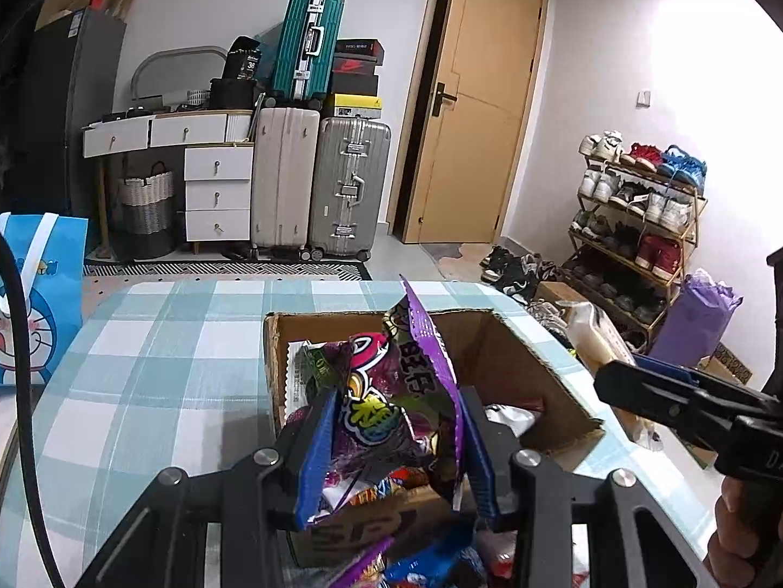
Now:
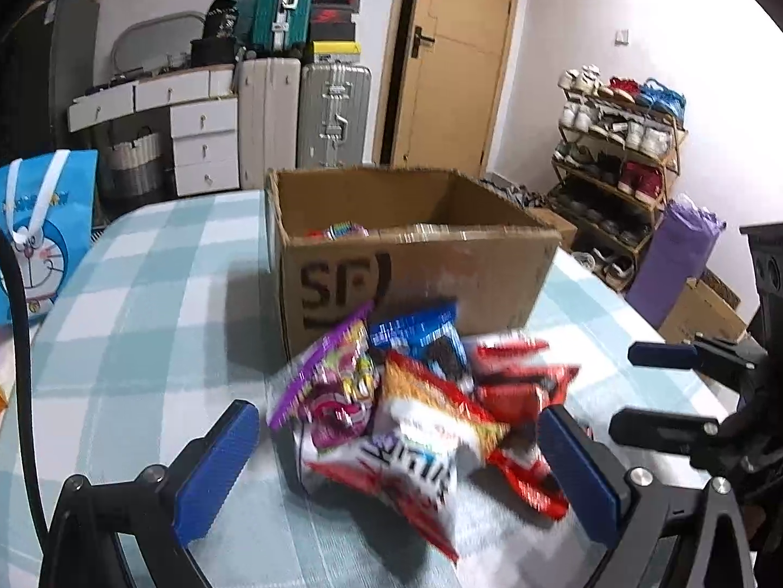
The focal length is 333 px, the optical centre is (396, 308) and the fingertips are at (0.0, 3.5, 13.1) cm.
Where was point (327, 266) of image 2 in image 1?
[341, 526]
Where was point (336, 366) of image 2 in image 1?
out of view
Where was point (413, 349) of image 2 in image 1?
[430, 581]
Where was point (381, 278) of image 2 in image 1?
[404, 523]
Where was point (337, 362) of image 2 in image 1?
out of view
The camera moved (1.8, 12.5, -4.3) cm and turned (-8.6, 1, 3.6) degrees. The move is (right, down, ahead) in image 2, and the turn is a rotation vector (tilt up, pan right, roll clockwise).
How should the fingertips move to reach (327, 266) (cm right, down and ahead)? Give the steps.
In image 1: (341, 526)
Lens distortion: too large to triangulate
Estimated depth ≈ 22.0 cm
Right of the camera = (x − centre x) × depth / focal length = (327 − 396) × 22.0 / 333 = -4.6 cm
Down from the camera = (y − centre y) × depth / focal length = (266 − 308) × 22.0 / 333 = -2.8 cm
Offset = (right, down, depth) − fingertips = (-4.6, -2.8, 22.0) − (0.0, 3.5, 13.1) = (-4.6, -6.3, 8.9) cm
Is that point where the fingertips would close? no
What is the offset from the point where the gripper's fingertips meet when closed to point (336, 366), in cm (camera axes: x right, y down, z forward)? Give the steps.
In image 1: out of view, so can't triangulate
Estimated depth ≈ 22.0 cm
Right of the camera ≈ -4.1 cm
Down from the camera ≈ 3.9 cm
Offset = (right, down, depth) − fingertips = (-4.1, 3.9, 22.0) − (0.0, 3.5, 13.1) = (-4.1, 0.4, 8.9) cm
Is that point where the fingertips would close? no
